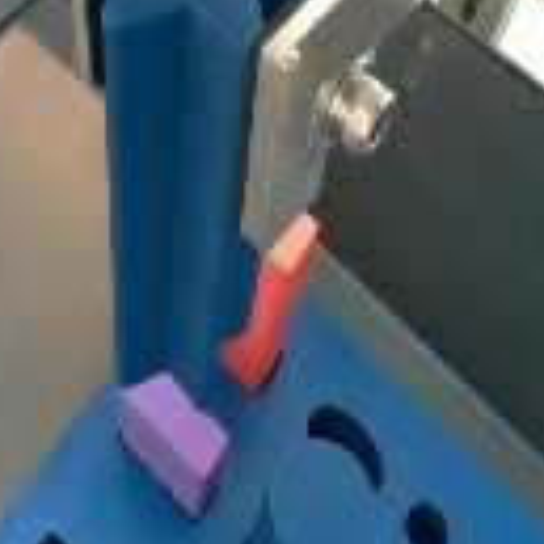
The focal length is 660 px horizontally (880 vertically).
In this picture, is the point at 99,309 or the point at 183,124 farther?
the point at 99,309

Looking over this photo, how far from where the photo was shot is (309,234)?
0.30 metres

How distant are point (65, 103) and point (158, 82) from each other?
1.325ft

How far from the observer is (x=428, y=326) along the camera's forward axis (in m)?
0.46

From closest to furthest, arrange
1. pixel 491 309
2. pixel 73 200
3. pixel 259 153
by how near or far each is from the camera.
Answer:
1. pixel 259 153
2. pixel 491 309
3. pixel 73 200

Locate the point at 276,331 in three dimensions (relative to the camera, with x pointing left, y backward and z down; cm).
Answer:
(-0.1, -34.1, 2.2)

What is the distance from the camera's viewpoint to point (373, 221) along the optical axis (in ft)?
1.49

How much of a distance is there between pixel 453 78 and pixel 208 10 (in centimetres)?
29.6

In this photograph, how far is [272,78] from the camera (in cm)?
10.8

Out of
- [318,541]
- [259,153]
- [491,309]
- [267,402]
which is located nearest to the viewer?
[259,153]

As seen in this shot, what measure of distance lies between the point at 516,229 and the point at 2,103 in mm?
366

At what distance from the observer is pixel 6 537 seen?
0.32m

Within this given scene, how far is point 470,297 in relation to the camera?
0.43 meters

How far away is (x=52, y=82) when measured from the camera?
50.0cm

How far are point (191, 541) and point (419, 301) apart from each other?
0.20 meters

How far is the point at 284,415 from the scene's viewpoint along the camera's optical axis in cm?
37.5

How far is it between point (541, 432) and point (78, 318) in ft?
0.98

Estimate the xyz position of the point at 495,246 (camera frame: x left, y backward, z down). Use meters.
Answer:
(-0.129, -0.412, -0.012)

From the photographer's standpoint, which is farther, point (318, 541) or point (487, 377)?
point (487, 377)

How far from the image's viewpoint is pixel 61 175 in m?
0.47

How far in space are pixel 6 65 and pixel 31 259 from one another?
14.2cm

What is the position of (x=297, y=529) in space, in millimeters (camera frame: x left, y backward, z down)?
(-9, -251, 72)

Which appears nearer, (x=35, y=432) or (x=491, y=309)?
(x=35, y=432)
